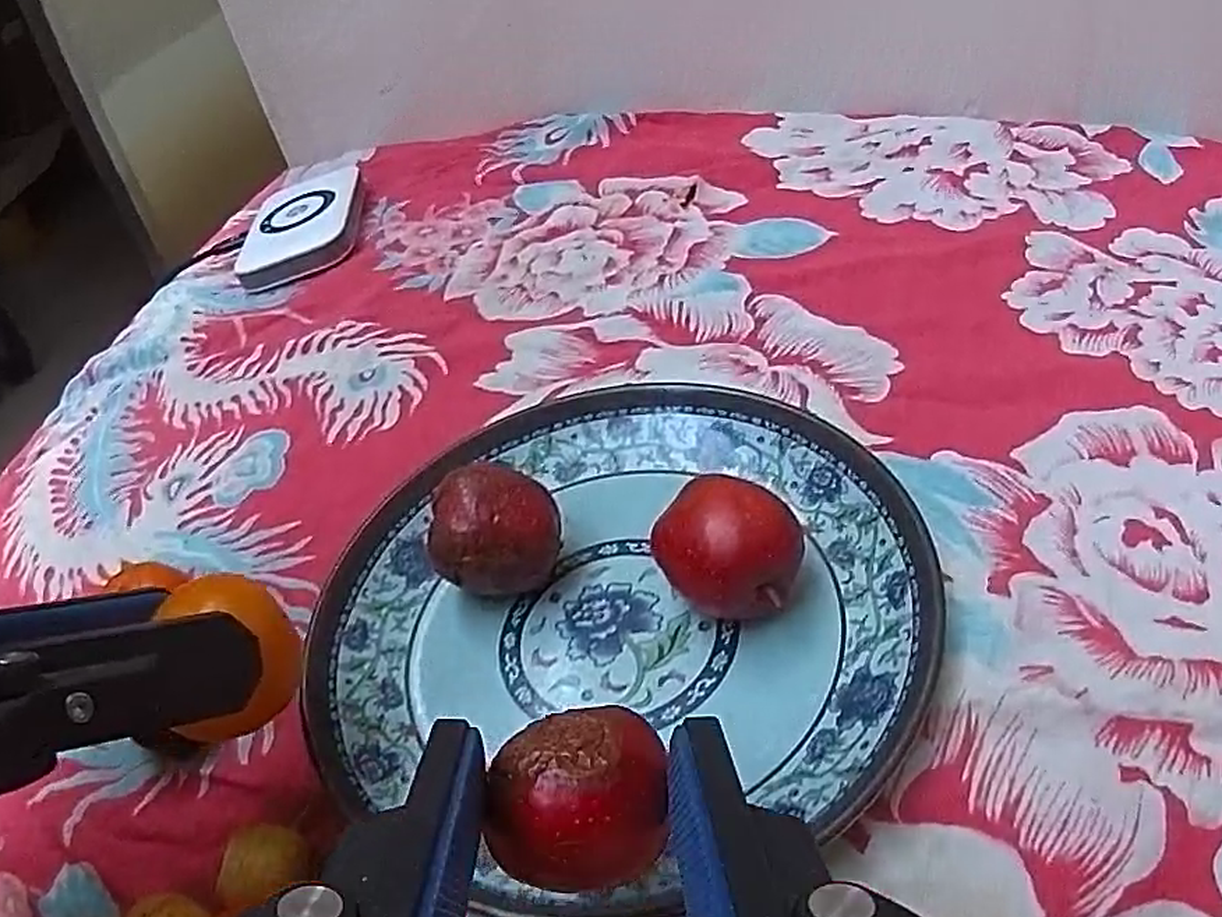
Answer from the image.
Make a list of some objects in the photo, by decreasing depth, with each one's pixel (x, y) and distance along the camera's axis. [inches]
white electronic device: [311, 222], 15.2 in
small yellow-brown fruit: [261, 860], 6.3 in

